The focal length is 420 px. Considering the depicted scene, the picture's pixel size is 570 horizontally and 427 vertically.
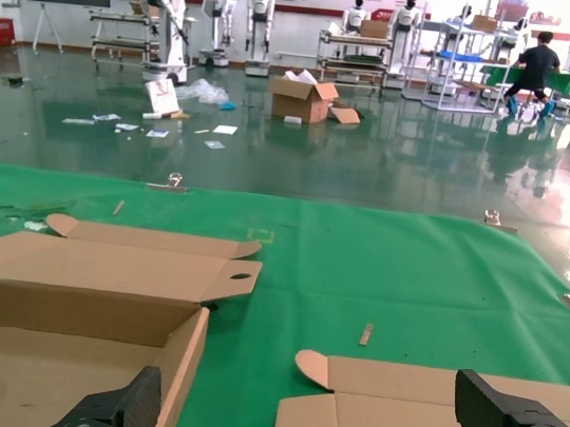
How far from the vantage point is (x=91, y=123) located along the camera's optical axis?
366.2 centimetres

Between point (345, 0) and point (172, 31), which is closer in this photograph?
point (172, 31)

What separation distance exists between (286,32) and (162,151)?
4.08 metres

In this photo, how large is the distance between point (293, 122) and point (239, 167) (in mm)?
1369

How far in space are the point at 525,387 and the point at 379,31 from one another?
21.026 feet

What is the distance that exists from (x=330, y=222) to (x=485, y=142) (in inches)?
169.79

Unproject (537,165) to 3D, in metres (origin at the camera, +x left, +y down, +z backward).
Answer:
(-2.486, -0.478, -4.027)

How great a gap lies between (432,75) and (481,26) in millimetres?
835

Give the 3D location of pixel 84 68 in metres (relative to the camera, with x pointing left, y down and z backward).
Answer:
(2.770, -2.018, -5.624)

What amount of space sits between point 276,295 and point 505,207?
10.118 feet

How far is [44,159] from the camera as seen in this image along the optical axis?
113.74 inches

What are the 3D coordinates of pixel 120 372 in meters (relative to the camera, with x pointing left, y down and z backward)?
(0.148, 0.144, -0.374)

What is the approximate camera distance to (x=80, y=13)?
628.1 centimetres

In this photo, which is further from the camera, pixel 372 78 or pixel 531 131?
pixel 372 78

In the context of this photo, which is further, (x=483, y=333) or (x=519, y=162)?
(x=519, y=162)

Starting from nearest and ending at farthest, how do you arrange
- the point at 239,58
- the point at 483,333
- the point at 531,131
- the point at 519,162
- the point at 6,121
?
the point at 483,333, the point at 6,121, the point at 519,162, the point at 531,131, the point at 239,58

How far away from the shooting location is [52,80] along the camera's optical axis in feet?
15.81

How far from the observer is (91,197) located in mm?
678

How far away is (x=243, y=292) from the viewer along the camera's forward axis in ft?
1.33

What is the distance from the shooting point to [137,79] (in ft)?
17.63

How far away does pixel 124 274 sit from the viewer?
440 mm

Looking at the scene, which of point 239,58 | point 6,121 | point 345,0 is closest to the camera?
point 6,121

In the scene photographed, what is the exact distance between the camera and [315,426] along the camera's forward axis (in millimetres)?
321
